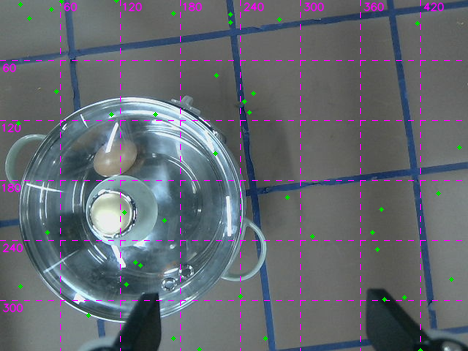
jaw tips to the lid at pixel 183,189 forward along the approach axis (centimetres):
28.9
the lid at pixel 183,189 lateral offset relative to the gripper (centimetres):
8.2 left
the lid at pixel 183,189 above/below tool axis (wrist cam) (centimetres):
1.3 up
